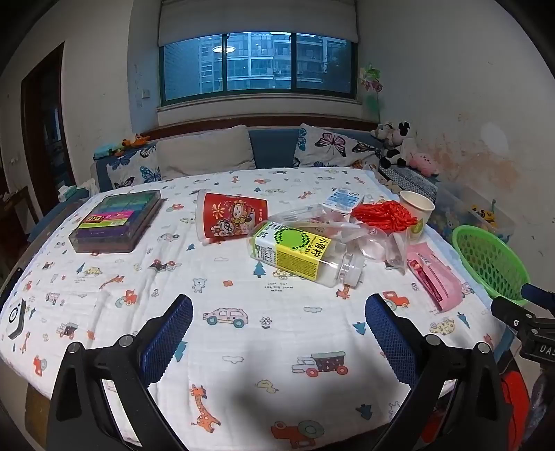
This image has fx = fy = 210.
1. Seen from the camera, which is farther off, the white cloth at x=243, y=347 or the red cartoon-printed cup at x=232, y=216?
the red cartoon-printed cup
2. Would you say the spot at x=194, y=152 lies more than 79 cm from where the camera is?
yes
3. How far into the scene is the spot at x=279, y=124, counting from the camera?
150.6 cm
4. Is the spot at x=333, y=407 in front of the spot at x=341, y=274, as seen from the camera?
yes
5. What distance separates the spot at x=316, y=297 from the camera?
26.2 cm
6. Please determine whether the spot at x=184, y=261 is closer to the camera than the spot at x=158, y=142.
yes
